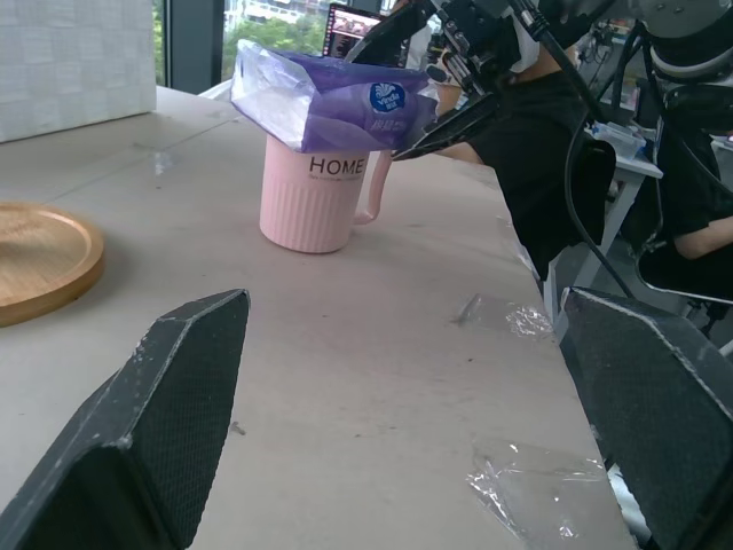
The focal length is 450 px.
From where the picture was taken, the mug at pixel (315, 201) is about 0.320 m away.
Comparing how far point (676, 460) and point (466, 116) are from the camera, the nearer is point (676, 460).
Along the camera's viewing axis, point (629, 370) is 0.077 m out.
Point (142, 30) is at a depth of 0.502 m.
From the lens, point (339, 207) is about 0.330 m away.
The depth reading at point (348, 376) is 0.240 m.
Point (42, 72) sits 0.414 m from the camera.
